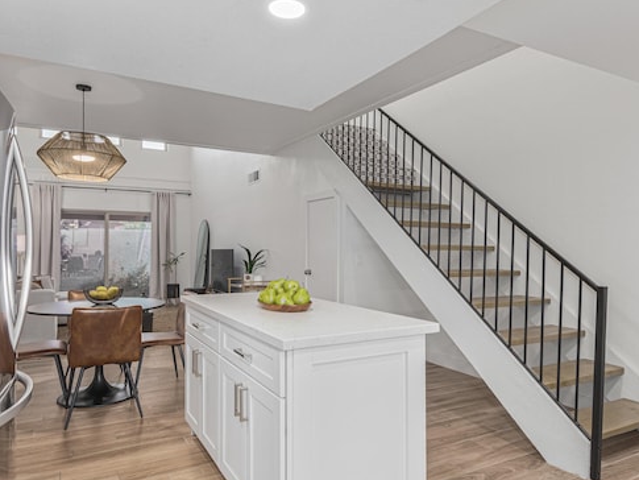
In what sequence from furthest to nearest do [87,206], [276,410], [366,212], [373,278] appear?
1. [87,206]
2. [373,278]
3. [366,212]
4. [276,410]

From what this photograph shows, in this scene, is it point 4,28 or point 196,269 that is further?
point 196,269

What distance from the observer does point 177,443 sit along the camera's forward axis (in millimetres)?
2966

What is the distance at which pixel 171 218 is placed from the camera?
10333 millimetres

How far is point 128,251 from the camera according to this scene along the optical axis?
995 centimetres

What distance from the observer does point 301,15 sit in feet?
6.59

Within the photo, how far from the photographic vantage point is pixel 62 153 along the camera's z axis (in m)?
4.53

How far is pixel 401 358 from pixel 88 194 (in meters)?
9.32

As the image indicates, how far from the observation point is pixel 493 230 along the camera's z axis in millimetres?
4398

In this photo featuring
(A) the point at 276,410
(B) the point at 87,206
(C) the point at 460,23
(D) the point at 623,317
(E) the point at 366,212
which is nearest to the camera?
(A) the point at 276,410

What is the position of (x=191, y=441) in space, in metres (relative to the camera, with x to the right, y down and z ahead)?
(-0.84, 1.31, 3.00)

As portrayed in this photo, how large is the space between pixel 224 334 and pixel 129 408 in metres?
1.88

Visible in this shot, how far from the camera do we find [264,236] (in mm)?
7180

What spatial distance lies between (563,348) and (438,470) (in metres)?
1.57

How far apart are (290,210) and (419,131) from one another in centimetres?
203

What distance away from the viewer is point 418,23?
2100 mm

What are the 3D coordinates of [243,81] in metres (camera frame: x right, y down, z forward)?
(-0.46, -0.95, 2.79)

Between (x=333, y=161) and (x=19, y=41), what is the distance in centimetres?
336

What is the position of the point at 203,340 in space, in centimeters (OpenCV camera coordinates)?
(-67, 58, 265)

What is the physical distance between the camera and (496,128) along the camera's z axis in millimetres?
4320

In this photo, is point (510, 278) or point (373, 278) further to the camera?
point (373, 278)

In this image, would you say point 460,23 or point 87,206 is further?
point 87,206

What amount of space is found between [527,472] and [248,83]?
2768 millimetres
